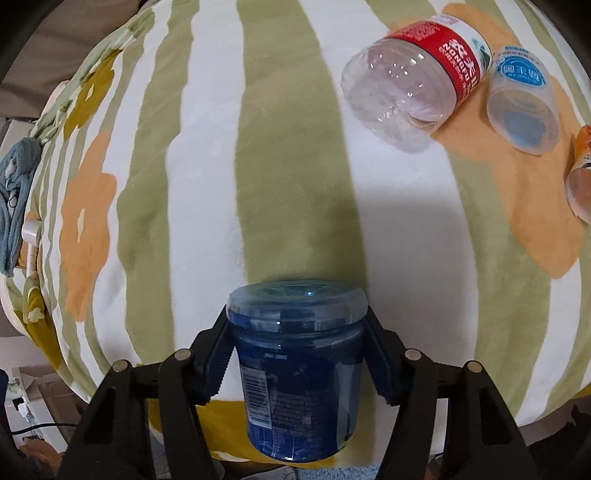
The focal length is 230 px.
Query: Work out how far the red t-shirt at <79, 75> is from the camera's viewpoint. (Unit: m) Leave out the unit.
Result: not in the image
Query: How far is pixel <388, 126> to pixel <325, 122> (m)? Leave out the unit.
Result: 0.032
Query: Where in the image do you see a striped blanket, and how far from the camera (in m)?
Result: <281, 166>, 0.108 m
